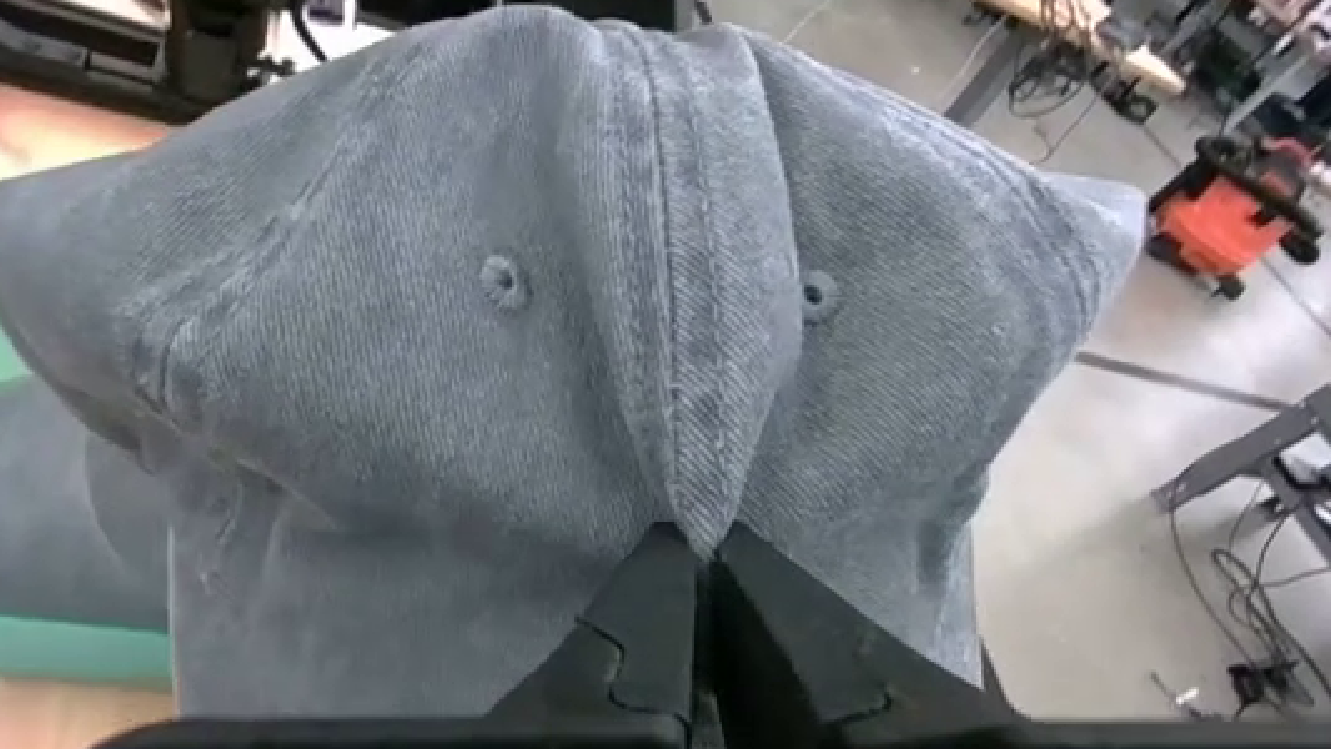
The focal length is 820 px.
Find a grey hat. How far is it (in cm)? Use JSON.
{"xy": [565, 283], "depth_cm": 11.2}
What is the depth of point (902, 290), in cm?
11.5
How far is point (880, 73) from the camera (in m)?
3.203
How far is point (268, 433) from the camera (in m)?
0.109
